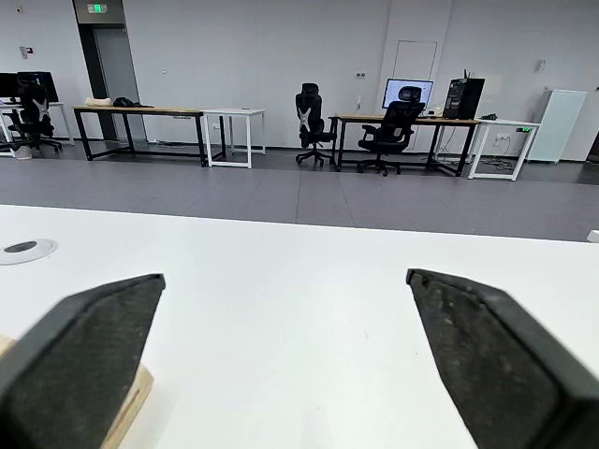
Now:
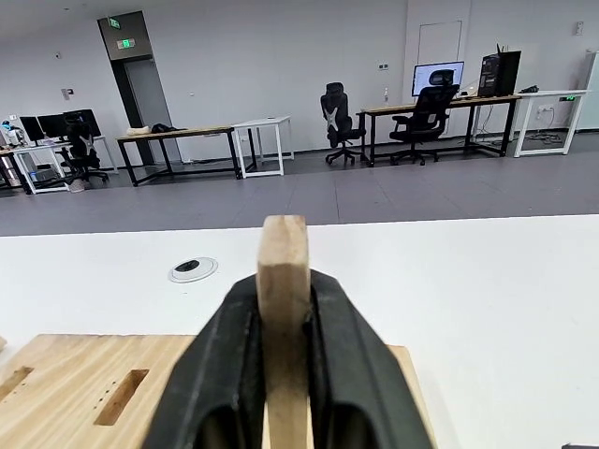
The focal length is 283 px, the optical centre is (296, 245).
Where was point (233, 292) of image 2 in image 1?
on the gripper
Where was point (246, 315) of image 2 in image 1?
on the gripper
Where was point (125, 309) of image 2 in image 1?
out of view
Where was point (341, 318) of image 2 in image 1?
on the gripper
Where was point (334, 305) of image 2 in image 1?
on the gripper
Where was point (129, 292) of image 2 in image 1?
out of view
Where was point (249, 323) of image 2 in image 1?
on the gripper
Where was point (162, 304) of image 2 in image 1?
out of view
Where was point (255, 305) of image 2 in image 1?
on the gripper
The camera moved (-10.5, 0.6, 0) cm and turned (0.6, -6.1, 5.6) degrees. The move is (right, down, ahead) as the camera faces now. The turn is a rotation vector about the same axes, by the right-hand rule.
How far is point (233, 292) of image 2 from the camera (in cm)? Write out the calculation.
Same point in image 1: it moves with the camera, so can't triangulate
Depth ≈ 7.6 cm
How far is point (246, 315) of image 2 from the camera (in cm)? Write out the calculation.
Same point in image 1: it moves with the camera, so can't triangulate
Depth ≈ 6.7 cm
